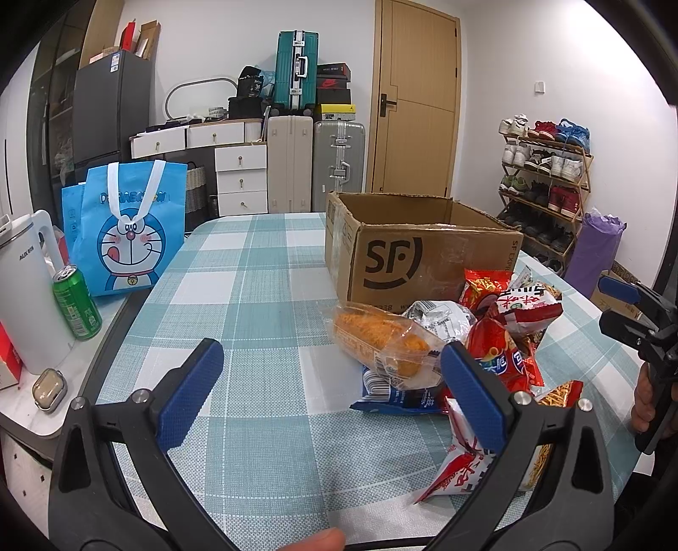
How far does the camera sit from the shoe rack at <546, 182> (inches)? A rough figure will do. 51 inches.
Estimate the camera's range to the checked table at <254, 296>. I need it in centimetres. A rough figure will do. 32 centimetres.
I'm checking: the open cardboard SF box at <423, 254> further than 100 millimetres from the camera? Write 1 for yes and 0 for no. 1
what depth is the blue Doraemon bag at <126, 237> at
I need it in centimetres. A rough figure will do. 39 centimetres.
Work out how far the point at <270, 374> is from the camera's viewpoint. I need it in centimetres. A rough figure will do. 22 centimetres.
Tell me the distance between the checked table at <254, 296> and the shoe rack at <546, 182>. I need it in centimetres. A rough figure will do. 199 centimetres.
